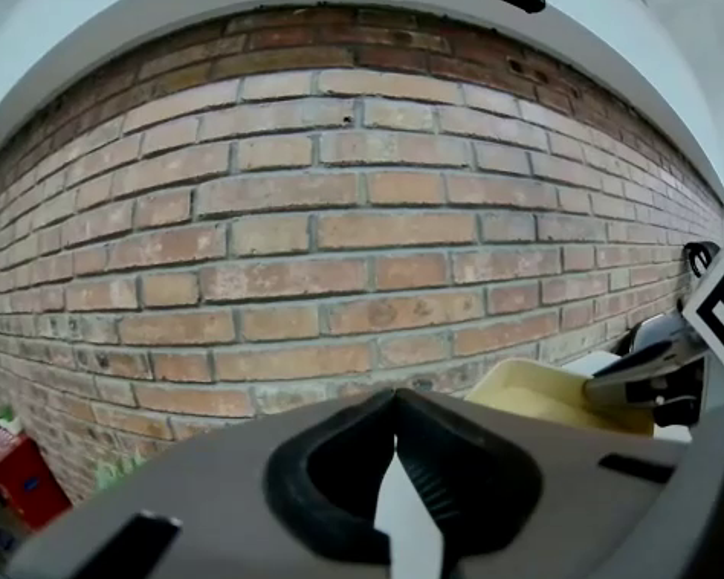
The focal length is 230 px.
Query: How far does the camera sit from the spot at pixel (414, 265)?
(A) 216 mm
(B) 627 mm
(C) 308 mm
(D) 439 mm
Result: C
Query: I want to know how far the spot at pixel (428, 420) is from the camera.
(A) 25 mm
(B) 54 mm
(C) 79 mm
(D) 36 mm
Result: C
Query: Find out if the spot at pixel (567, 237) is farther than 210 mm from the camera
(A) Yes
(B) No
Result: A
Query: Let me check the distance from the spot at pixel (567, 237) to the spot at pixel (269, 405).
(A) 579 mm
(B) 268 mm
(C) 124 mm
(D) 58 mm
Result: A
Query: From where this photo was taken, how far away is the spot at pixel (538, 101)?
(A) 77 mm
(B) 291 mm
(C) 564 mm
(D) 150 mm
Result: B
Query: Looking at this photo, what's the depth of the spot at pixel (269, 405)?
(A) 483 mm
(B) 204 mm
(C) 314 mm
Result: C
Query: is the camera less than 500 mm away from the spot at pixel (272, 291)
(A) Yes
(B) No
Result: A
Query: What distance is there between the spot at pixel (272, 291) and the spot at pixel (382, 71)?
(A) 211 mm
(B) 369 mm
Result: B
